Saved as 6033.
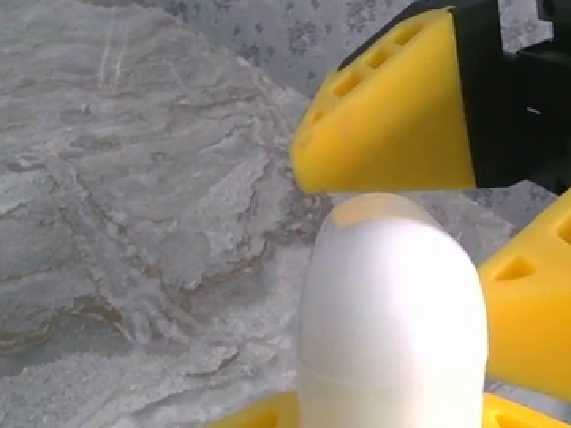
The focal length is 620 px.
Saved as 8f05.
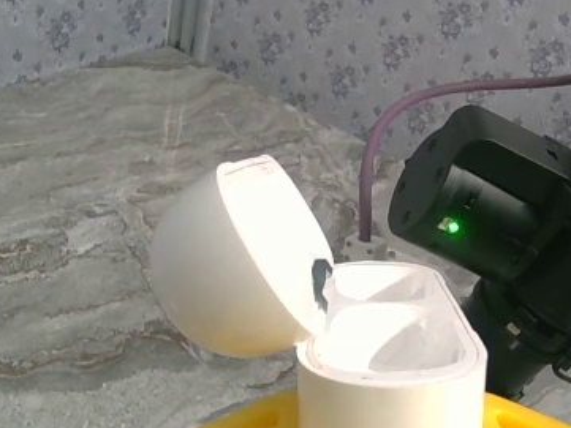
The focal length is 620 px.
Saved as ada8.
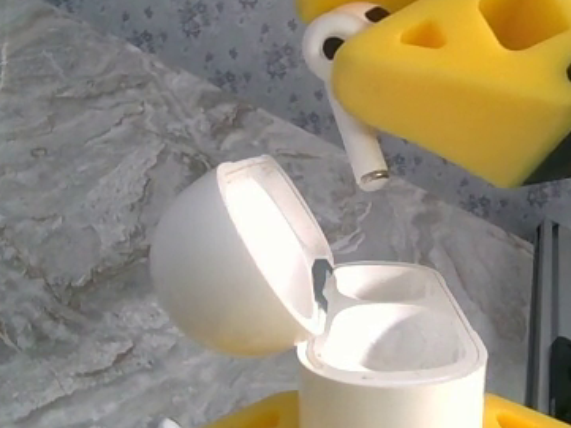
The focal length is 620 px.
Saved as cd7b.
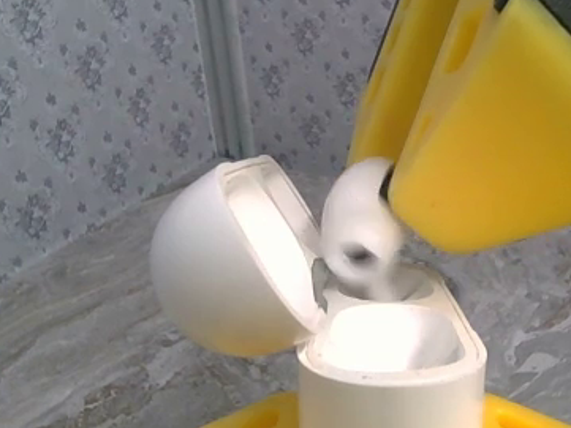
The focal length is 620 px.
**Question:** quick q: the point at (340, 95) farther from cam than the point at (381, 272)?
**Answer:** Yes

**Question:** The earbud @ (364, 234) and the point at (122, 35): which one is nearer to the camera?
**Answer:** Should be the earbud @ (364, 234).

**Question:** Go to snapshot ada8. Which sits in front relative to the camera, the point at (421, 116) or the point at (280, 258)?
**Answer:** The nearer one is the point at (280, 258).

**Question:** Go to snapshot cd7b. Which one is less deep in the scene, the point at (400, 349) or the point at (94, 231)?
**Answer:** The point at (400, 349) is nearer.

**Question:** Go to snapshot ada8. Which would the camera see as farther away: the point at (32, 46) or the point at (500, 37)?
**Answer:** The point at (32, 46), it's more distant.

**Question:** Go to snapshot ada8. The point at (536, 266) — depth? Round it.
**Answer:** Around 63 cm.

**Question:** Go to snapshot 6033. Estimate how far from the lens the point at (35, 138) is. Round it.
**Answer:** Estimated at 52 cm.

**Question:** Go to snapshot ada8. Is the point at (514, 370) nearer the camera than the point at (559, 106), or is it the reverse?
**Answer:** The point at (559, 106) is the nearer one.

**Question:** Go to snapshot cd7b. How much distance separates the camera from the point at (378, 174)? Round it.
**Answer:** Looks like 10 cm.

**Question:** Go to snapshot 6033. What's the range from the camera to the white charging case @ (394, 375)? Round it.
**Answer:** I'd say 6 cm.

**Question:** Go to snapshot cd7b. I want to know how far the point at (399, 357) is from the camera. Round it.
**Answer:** I'd say 7 cm.

